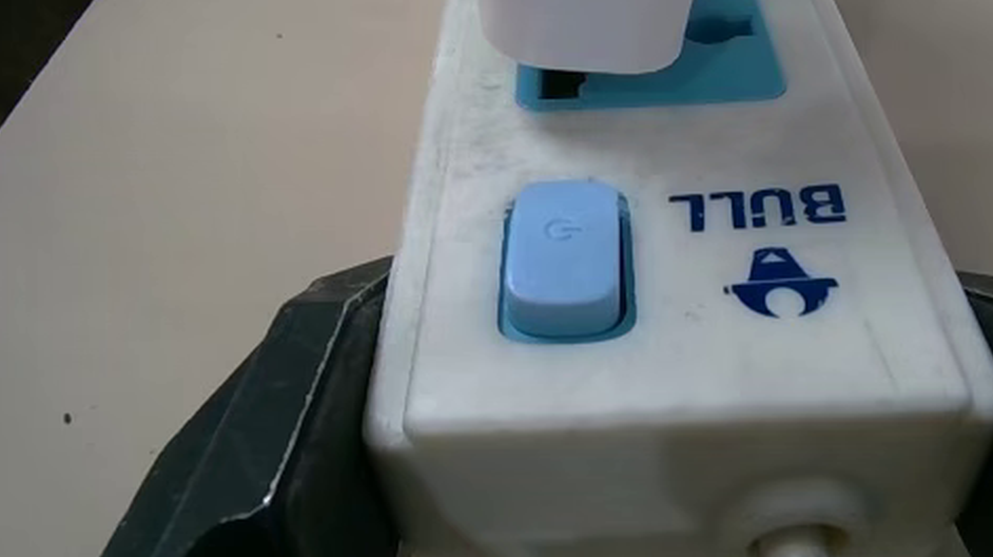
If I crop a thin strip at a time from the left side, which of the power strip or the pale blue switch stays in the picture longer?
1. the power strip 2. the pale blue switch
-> 1.
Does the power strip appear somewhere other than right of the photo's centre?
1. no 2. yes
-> 1.
